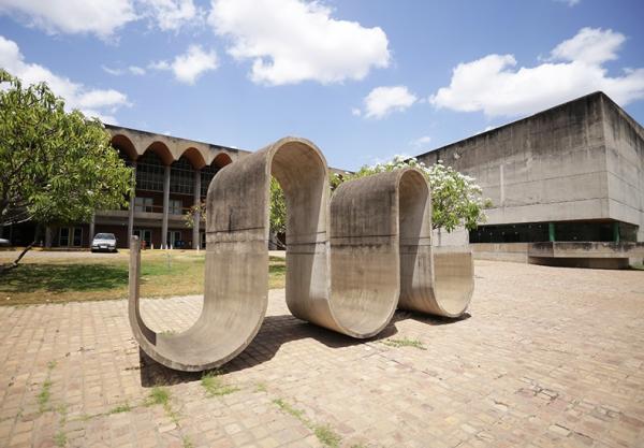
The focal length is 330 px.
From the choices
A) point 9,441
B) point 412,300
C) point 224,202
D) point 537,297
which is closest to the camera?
point 9,441

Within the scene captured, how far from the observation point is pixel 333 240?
25.6ft

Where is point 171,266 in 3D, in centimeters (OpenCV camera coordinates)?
(-887, 253, 1939)

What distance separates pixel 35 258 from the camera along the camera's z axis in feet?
71.6

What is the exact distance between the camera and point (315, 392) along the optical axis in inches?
155

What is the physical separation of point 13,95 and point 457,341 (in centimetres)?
1502

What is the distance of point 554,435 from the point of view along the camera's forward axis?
124 inches

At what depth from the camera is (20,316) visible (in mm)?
7281

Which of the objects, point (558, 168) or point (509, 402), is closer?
point (509, 402)

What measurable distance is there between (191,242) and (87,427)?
4443 centimetres

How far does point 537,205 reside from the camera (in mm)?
29594

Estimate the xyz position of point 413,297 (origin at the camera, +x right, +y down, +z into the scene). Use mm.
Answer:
(2188, 1740, 7855)

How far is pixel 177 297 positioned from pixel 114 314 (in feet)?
8.53

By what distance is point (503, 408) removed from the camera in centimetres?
362

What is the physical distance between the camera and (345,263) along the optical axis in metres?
7.46

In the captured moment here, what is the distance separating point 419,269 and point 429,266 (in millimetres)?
298

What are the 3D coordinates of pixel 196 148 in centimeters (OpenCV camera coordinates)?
(-1551, -932, 4088)

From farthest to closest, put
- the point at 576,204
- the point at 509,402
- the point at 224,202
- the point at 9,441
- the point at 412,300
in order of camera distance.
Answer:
the point at 576,204 → the point at 412,300 → the point at 224,202 → the point at 509,402 → the point at 9,441

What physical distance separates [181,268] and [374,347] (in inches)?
632

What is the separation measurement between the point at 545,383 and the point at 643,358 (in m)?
2.44

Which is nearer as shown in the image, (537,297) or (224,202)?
(224,202)

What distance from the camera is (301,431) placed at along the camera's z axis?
10.3ft

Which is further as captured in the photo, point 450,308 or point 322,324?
point 450,308
